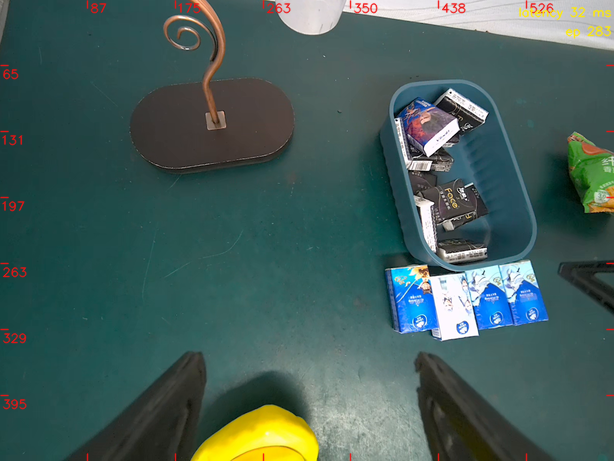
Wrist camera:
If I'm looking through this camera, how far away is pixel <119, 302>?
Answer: 310 millimeters
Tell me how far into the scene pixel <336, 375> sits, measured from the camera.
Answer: 321 millimeters
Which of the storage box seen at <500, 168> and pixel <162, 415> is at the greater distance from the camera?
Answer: the storage box seen at <500, 168>
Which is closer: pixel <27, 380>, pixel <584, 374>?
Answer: pixel <27, 380>
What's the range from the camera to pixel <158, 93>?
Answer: 353 millimeters
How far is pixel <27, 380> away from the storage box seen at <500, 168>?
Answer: 610 millimeters
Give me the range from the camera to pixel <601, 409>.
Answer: 351 millimeters
